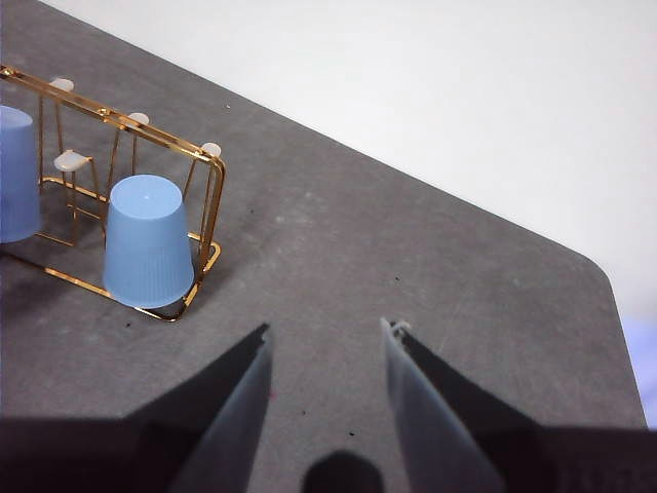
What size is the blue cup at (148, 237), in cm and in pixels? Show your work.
Actual span ≈ 12.4 cm
Edge pixels: (148, 175), (148, 307)
Span in pixels = 307 - 175 = 132 px
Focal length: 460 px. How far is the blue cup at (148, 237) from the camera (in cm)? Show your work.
Depth = focal length × actual span / span in pixels = 460 × 12.4 / 132 = 43.2 cm
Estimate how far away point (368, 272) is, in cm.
63.6
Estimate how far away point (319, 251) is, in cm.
63.2
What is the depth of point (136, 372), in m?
0.43
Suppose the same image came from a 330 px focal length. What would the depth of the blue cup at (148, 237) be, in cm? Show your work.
Depth = focal length × actual span / span in pixels = 330 × 12.4 / 132 = 31.0 cm
